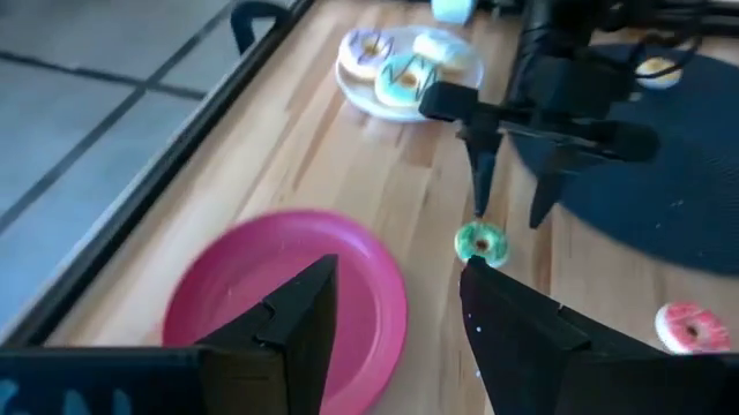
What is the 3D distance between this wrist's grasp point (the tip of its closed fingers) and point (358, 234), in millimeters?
242

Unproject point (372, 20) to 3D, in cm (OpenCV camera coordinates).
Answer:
(0.0, -32.3, 63.0)

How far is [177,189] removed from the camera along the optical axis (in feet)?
1.367

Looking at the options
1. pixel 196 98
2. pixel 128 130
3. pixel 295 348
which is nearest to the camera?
pixel 295 348

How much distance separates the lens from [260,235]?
357 mm

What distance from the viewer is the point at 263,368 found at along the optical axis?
0.166ft

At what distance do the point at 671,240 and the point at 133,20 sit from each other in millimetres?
3194

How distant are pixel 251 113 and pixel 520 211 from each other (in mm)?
355

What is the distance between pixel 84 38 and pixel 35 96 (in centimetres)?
61.3

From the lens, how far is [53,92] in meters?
2.049

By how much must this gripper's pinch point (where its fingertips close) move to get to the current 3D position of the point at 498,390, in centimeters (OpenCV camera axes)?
(1.8, 2.1, -2.7)

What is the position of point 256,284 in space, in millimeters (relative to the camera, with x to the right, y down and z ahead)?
(-106, 67, 343)

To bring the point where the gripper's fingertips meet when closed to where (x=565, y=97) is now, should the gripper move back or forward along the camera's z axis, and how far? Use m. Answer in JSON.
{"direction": "forward", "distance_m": 0.141}

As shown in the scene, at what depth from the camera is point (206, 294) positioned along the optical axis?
328mm

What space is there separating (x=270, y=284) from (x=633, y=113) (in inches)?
18.93

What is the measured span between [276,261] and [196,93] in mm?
1983

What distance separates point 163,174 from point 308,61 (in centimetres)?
27.2

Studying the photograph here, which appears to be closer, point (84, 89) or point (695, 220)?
point (695, 220)

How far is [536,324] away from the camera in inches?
2.64

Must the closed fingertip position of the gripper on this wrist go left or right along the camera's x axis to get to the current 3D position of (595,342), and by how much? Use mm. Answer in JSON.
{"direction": "right", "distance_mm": 26}

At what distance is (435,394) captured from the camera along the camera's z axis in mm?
288

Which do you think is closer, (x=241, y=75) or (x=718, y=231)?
(x=718, y=231)

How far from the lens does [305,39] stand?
59.8 centimetres

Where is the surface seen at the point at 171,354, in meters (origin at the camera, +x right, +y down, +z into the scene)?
(-0.019, 0.013, 0.035)

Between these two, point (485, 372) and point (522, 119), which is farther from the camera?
point (522, 119)

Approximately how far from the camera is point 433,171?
0.425 metres

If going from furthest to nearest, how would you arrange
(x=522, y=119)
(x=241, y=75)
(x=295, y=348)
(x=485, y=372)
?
(x=241, y=75) > (x=522, y=119) > (x=485, y=372) > (x=295, y=348)
